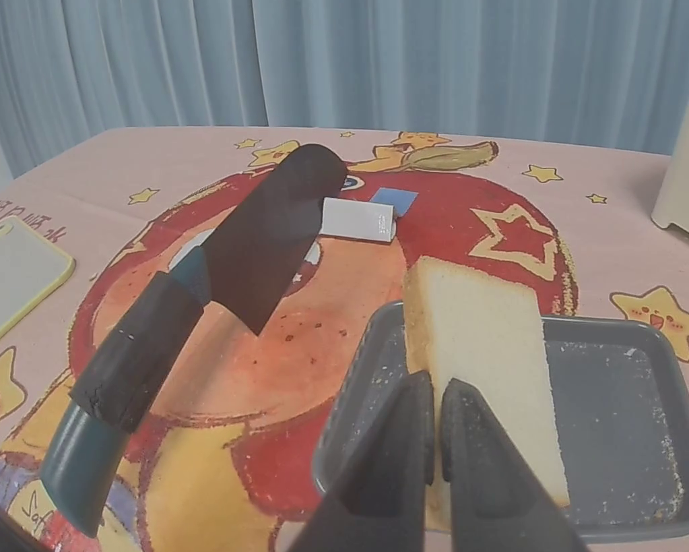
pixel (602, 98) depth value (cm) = 64
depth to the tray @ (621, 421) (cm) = 12
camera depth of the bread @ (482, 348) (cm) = 10
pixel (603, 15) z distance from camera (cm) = 52
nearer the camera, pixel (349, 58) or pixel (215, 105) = pixel (349, 58)
